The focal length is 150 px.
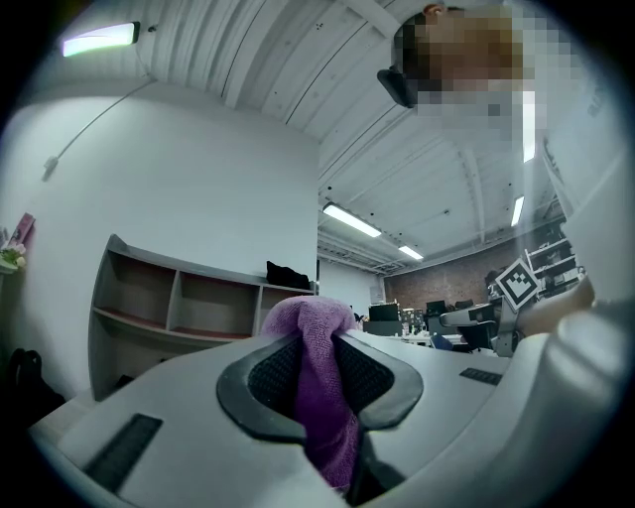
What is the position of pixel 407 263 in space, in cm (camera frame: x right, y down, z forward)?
(317.5, 33.9, 473.1)

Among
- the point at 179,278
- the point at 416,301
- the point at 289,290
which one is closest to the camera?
the point at 179,278

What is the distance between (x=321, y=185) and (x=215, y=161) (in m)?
1.612

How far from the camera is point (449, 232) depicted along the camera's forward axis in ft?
9.864

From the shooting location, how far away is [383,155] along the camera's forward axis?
5.204ft

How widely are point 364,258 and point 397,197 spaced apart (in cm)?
248.6

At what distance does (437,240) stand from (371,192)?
9.111 ft

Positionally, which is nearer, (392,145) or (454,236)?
(392,145)

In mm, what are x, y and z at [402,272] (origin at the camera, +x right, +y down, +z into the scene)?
(3108, 673, 4932)

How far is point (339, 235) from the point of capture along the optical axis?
3.389m

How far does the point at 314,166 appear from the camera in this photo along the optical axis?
4.153ft

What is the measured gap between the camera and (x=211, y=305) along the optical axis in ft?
1.755

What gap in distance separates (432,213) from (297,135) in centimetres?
281.1

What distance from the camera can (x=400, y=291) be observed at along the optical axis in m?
4.984

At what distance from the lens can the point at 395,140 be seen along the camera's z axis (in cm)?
137.9

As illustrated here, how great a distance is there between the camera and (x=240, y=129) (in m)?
0.903

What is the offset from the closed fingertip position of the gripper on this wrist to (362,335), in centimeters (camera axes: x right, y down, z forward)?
(2.3, 0.1, -2.1)

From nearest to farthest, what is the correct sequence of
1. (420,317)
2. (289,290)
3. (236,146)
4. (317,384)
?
(317,384) < (289,290) < (236,146) < (420,317)

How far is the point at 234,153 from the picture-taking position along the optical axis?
816mm

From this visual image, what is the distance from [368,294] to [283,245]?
4.964 metres

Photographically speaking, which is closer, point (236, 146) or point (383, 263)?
point (236, 146)

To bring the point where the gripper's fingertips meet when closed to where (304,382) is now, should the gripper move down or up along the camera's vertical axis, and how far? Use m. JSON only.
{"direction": "down", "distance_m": 0.040}

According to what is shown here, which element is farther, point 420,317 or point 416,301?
point 416,301

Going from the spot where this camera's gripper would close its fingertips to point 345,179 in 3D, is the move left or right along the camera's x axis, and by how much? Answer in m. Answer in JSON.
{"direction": "right", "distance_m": 0.416}

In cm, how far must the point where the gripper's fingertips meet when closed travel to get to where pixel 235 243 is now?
70.0

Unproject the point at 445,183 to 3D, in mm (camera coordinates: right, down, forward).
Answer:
(2039, -1113, 1779)

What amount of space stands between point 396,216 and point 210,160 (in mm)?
2994
